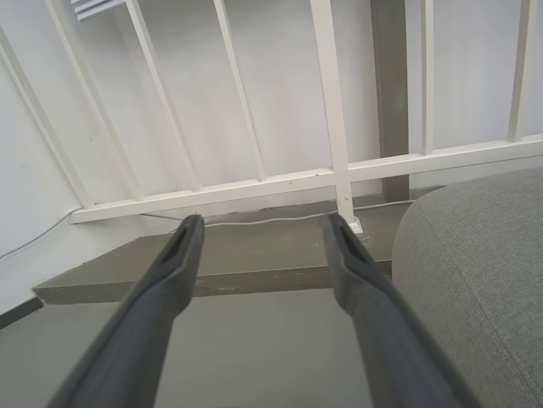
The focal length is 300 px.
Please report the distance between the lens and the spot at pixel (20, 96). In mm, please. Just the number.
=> 749
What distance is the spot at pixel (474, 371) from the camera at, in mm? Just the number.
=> 253
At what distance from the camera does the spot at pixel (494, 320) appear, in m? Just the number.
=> 0.258
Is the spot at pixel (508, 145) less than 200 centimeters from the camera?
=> Yes
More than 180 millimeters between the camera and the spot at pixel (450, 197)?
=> Yes
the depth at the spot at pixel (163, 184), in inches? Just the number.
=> 42.6
